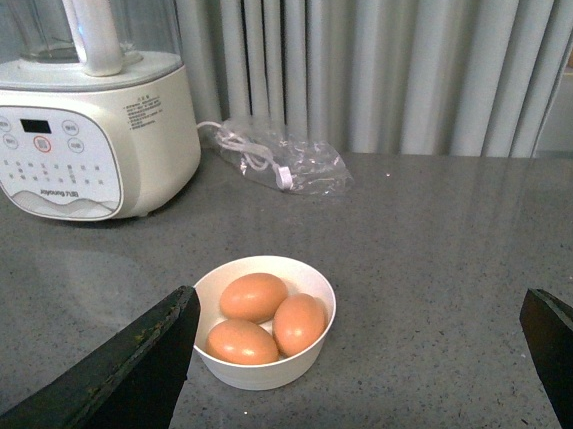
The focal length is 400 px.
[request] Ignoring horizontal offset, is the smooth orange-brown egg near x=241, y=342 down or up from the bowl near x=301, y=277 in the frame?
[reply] down
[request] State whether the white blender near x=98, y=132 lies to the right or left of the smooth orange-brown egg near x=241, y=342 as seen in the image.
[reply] left
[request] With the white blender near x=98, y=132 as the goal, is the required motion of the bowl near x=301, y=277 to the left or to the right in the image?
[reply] left
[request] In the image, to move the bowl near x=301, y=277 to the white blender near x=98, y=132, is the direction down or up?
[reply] up
